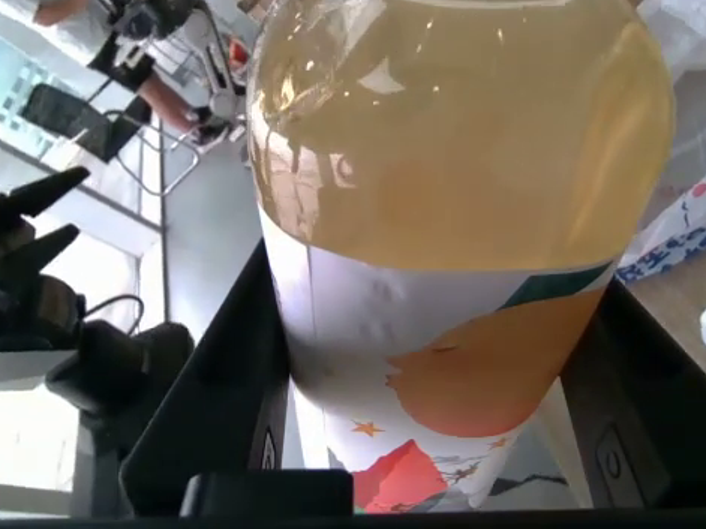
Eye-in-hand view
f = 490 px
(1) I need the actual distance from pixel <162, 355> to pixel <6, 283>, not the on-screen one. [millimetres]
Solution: 187 millimetres
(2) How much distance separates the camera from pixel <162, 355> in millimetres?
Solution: 556 millimetres
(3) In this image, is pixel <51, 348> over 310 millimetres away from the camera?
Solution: Yep
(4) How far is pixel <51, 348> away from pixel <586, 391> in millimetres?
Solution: 472 millimetres
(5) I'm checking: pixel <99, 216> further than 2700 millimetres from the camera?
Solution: Yep
